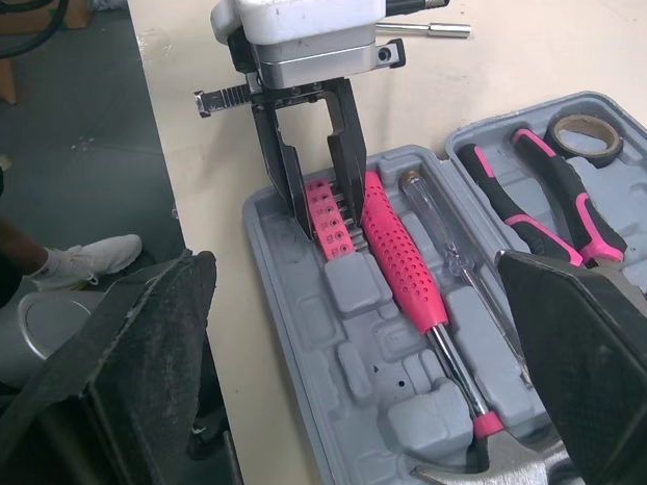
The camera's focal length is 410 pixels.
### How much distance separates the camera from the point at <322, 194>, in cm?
23 cm

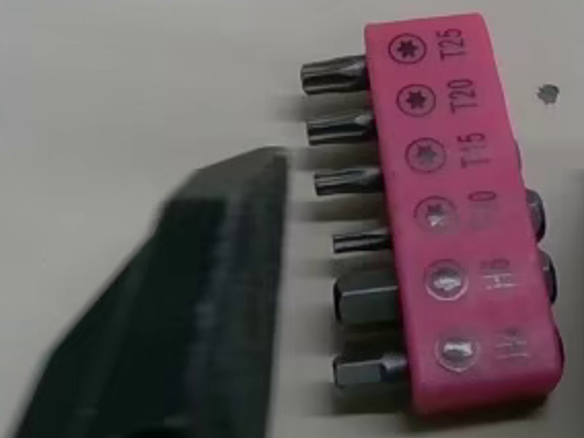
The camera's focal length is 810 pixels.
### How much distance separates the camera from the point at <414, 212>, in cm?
9 cm

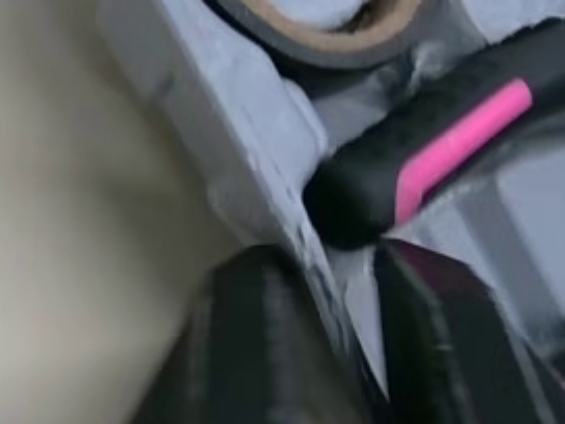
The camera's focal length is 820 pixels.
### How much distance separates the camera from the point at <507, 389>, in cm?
7 cm

